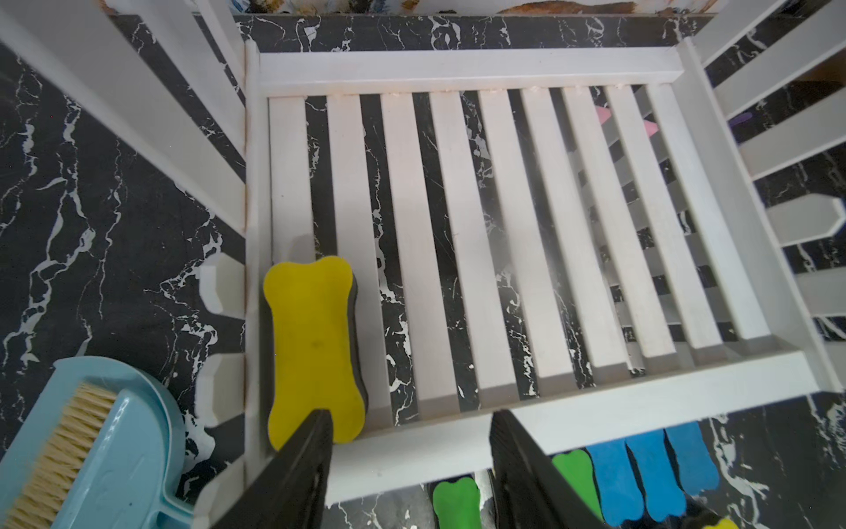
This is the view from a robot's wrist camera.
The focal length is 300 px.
### Verify: TCP axis passes within 3.4 cm of the yellow eraser at 309,292.
no

### What's the camera depth reading for the yellow eraser at 309,292 in centimeters? Leave out the unit.
12.6

